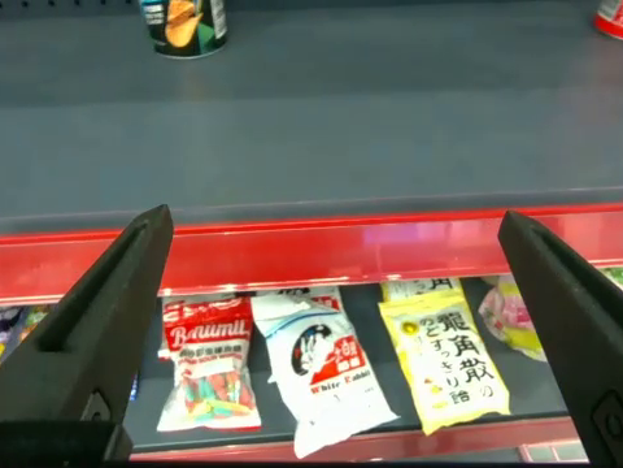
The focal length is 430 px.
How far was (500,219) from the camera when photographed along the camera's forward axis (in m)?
0.22

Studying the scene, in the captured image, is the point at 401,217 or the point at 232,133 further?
the point at 232,133

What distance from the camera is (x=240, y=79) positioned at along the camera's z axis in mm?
314

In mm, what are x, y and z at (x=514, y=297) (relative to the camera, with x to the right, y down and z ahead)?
(267, 83, 559)

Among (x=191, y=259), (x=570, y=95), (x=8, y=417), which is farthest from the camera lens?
(x=570, y=95)

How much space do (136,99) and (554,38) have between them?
349 millimetres

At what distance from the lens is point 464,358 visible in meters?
0.56

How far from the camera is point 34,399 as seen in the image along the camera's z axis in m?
0.07

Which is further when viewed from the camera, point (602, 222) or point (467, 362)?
point (467, 362)

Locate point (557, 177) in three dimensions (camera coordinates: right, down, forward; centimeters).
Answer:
(13.5, -3.1, 23.5)

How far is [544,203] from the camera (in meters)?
0.23

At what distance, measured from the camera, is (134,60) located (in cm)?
34.0

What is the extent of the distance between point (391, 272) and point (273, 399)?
1.229ft

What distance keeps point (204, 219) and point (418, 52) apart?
23.4cm

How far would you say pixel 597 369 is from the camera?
0.08 metres

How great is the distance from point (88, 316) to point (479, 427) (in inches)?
21.96

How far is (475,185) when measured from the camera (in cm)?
23.2

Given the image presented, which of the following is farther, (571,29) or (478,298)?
(478,298)

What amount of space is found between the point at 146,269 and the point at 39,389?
0.04m

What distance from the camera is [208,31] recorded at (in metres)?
0.34

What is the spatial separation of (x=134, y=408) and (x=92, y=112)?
15.65 inches

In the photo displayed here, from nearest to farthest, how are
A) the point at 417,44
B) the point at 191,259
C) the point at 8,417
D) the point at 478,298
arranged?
the point at 8,417, the point at 191,259, the point at 417,44, the point at 478,298

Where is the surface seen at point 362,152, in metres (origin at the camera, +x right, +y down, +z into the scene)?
(0.030, -0.047, 0.250)
